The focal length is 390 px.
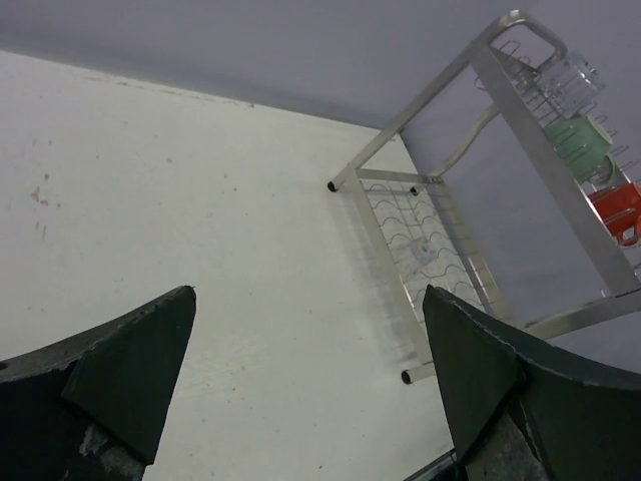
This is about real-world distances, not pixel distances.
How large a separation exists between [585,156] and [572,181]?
0.289 feet

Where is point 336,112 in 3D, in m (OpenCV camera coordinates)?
(0.022, -0.303, 0.904)

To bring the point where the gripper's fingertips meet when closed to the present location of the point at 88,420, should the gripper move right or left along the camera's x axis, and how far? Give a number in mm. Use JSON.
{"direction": "left", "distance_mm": 42}

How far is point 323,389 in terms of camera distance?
555 mm

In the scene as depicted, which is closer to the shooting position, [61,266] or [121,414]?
[121,414]

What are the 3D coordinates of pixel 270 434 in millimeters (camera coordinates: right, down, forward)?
(-69, 237, 483)

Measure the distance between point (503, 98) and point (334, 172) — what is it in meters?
0.37

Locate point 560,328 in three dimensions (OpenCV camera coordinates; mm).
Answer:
(285, 103, 472)

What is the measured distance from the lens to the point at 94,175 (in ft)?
1.67

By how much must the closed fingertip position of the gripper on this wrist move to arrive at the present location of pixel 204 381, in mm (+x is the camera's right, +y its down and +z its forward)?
(-139, 141, 320)

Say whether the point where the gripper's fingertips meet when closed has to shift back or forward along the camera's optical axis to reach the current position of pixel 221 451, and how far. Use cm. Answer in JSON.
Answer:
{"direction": "forward", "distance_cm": 29.4}

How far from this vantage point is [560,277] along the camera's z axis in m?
0.80

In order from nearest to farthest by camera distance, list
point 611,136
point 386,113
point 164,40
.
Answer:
point 164,40
point 611,136
point 386,113

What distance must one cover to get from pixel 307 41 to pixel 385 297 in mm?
485

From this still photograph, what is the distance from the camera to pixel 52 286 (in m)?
0.42

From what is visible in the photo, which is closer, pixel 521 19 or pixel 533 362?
pixel 533 362

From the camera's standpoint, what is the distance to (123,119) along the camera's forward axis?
1.879 ft

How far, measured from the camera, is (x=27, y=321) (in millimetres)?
396

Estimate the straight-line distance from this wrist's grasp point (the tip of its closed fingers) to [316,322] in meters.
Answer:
0.47

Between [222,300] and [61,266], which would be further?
[222,300]

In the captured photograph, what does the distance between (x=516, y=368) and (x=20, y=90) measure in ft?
2.13

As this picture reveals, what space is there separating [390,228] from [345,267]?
140 mm

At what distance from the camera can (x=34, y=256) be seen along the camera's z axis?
16.81 inches

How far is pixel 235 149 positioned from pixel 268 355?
354 mm

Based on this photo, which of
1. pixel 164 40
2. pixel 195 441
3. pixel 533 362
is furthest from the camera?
pixel 164 40

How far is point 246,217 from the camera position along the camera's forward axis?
0.62 metres

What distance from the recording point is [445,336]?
12.1cm
